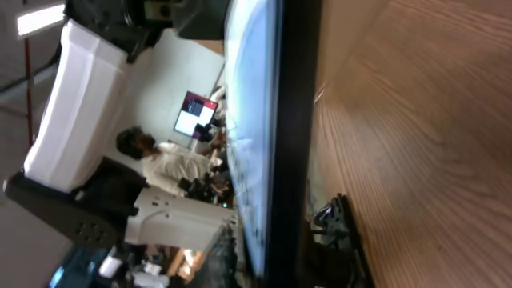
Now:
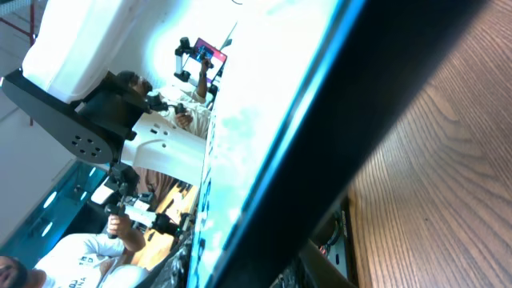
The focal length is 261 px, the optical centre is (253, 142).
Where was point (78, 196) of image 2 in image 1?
[85, 270]
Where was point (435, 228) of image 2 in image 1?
[450, 256]
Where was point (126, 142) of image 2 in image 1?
[130, 219]
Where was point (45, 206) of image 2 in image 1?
[53, 286]
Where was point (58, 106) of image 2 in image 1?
[59, 198]
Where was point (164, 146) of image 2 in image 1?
[167, 216]
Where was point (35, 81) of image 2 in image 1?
[36, 178]
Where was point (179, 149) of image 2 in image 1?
[182, 216]
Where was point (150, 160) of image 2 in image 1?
[155, 233]
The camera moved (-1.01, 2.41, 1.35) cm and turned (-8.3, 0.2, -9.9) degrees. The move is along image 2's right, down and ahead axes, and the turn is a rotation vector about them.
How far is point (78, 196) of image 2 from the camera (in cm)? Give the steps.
Match in image 1: (85, 270)
Lens distortion: small
Corrected for the turn = (85, 270) rotated by (8.3, -0.2, 9.9) degrees = (77, 198)
Shift in y = 198 - 196 = 2 px, too small to triangulate
Estimated depth ≈ 422.2 cm
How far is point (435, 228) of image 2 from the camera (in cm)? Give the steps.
Match in image 1: (450, 256)
Lens distortion: small
Corrected for the turn = (450, 256) rotated by (8.3, -0.2, 9.9) degrees = (419, 243)
Shift in x = 419 - 435 = -16 px
Pixels from centre = 419 - 253 = 166 px
Depth = (focal length × move right - pixels from centre × move ahead) / shift = (261 × (-1.01) - 166 × 1.35) / (-16) = (-263.61 - 224.1) / (-16) = -487.71 / (-16) = 30.5 cm
